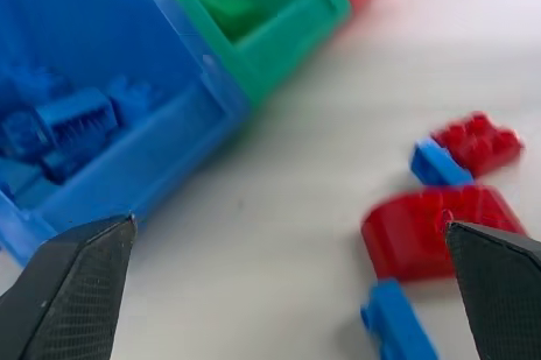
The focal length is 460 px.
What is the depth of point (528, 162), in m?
0.215
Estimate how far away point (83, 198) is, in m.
0.164
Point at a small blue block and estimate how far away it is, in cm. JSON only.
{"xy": [434, 166], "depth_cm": 20.9}
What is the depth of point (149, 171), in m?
0.182
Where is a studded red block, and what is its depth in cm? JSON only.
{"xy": [480, 146], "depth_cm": 21.4}
